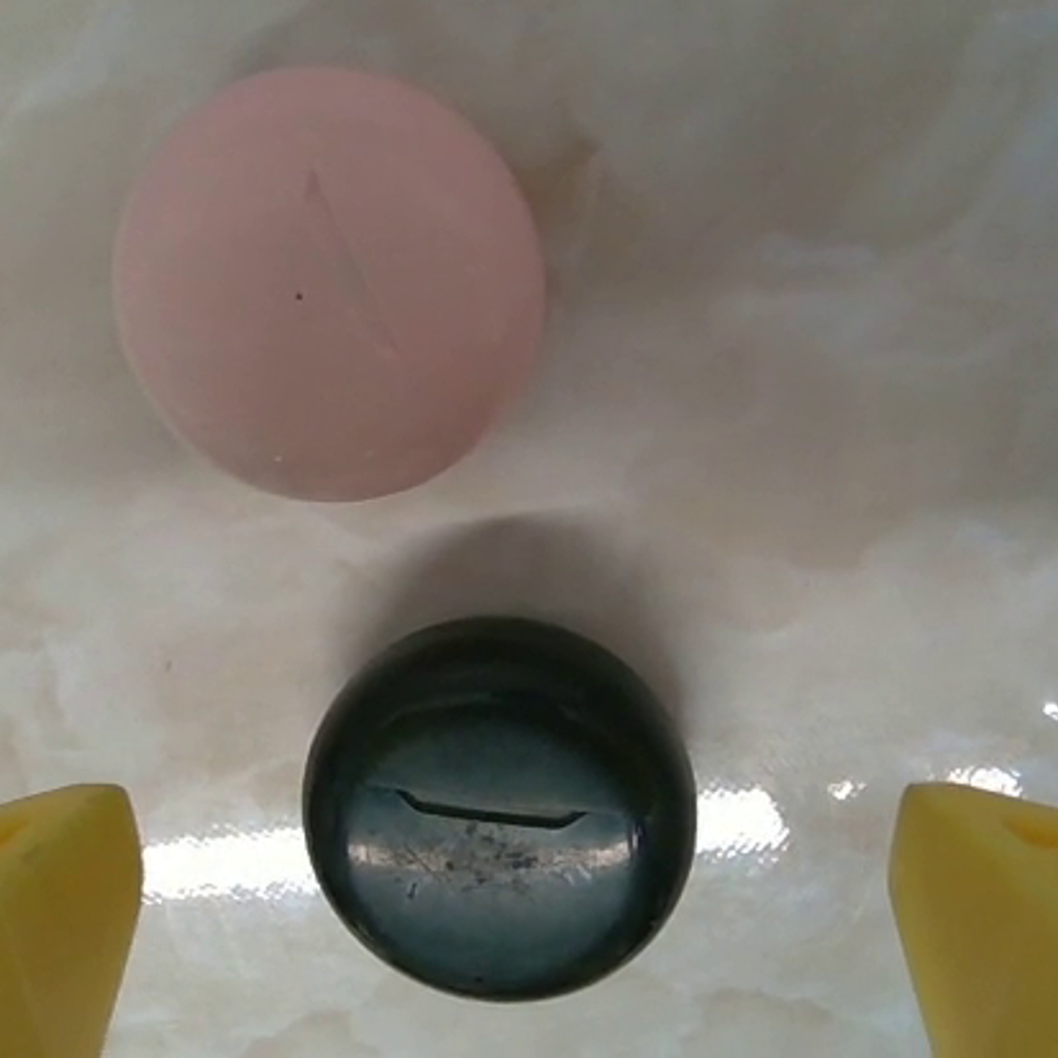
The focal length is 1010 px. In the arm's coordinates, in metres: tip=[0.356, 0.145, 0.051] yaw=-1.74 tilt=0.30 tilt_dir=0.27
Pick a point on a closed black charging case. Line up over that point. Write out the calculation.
Closed black charging case: at (500, 808)
Spot straight below the gripper: (543, 718)
Offset right in the picture ≈ -0.005 m
Offset up in the picture ≈ -0.011 m
Picture right, in the arm's axes = (cos(yaw), sin(yaw)) = (cos(-1.74), sin(-1.74)) = (-0.168, -0.986)
Picture up, in the arm's axes = (-sin(yaw), cos(yaw)) = (0.986, -0.168)
Move = offset right × picture right + offset up × picture up = -0.005 × (-0.168, -0.986) + (-0.011) × (0.986, -0.168) = (-0.010, 0.007) m
Goal = tip + move = (0.356, 0.145) + (-0.010, 0.007) = (0.346, 0.152) m
Length of the move = √((-0.010)² + 0.007²) = 0.012 m
Lined up to begin with (within 0.02 m)? 0.012 < 0.02, so yes
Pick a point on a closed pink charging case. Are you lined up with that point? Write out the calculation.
Closed pink charging case: at (329, 283)
Spot straight below the gripper: (543, 718)
Offset right in the picture ≈ -0.023 m
Offset up in the picture ≈ 0.051 m
Picture right, in the arm's axes = (cos(yaw), sin(yaw)) = (cos(-1.74), sin(-1.74)) = (-0.168, -0.986)
Picture up, in the arm's axes = (-sin(yaw), cos(yaw)) = (0.986, -0.168)
Move = offset right × picture right + offset up × picture up = -0.023 × (-0.168, -0.986) + 0.051 × (0.986, -0.168) = (0.054, 0.014) m
Goal = tip + move = (0.356, 0.145) + (0.054, 0.014) = (0.410, 0.159) m
Length of the move = √(0.054² + 0.014²) = 0.056 m
Lined up (within 0.02 m)? 0.056 ≥ 0.02, so no
